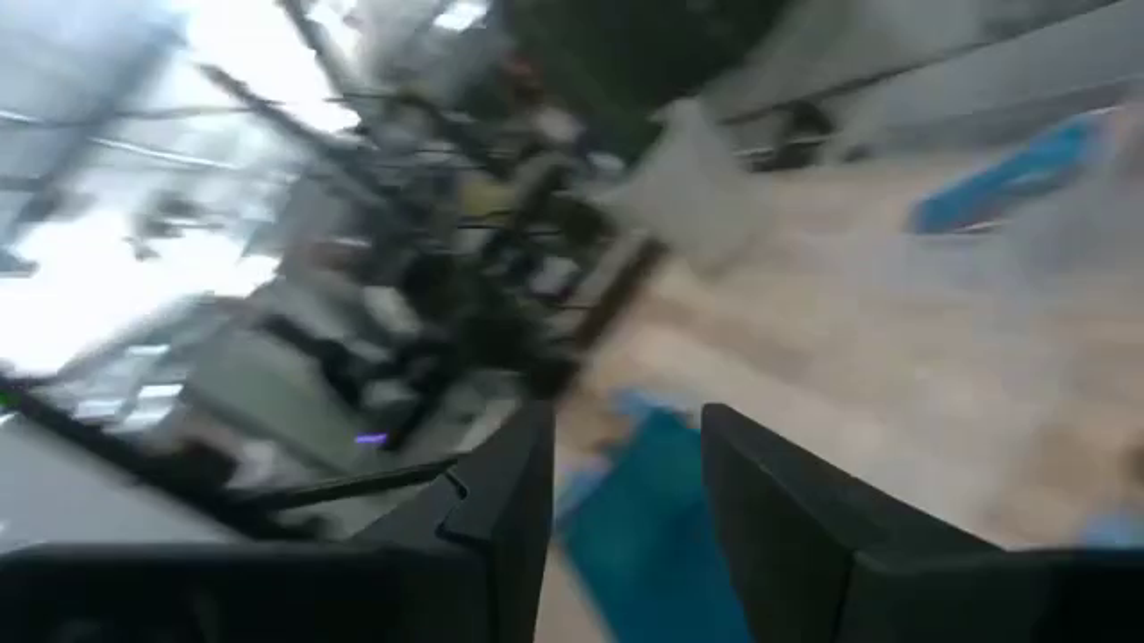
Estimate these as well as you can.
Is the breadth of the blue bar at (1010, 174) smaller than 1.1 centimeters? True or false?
false

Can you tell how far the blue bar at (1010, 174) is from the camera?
about 0.335 meters

